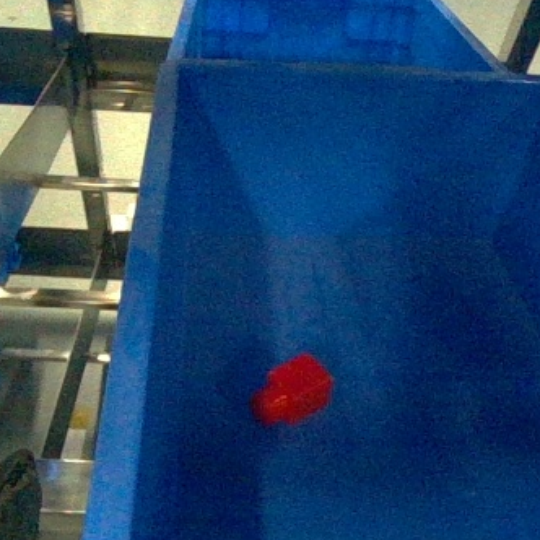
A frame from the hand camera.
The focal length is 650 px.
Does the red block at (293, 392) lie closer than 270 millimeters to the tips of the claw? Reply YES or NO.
NO.
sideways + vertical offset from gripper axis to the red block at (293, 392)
Right: 16 millimeters and down: 202 millimeters.
